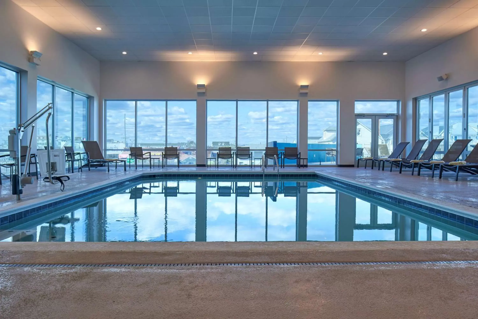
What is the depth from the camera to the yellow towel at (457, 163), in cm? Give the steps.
Edge pixels: (448, 163), (466, 162)
Real size parallel to the image plane ≈ 38.8 cm
Apparent size = √((466 - 448)² + (163 - 162)²) = 18 px
Focal length ≈ 320 px
Distance = focal length × real size / apparent size = 320 × 38.8 / 18 = 689.8 cm
